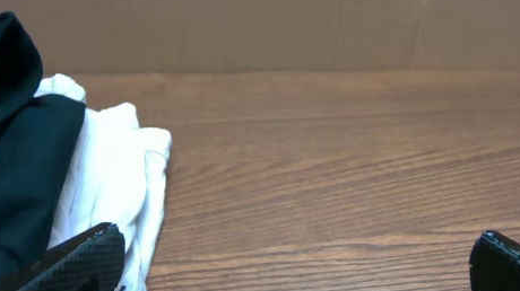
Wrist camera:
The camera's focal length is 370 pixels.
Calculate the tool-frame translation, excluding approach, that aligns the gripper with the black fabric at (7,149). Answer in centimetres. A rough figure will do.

left by 17 cm, then down by 4 cm

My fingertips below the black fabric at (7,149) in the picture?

yes

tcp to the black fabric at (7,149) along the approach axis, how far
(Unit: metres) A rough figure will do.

about 0.11 m

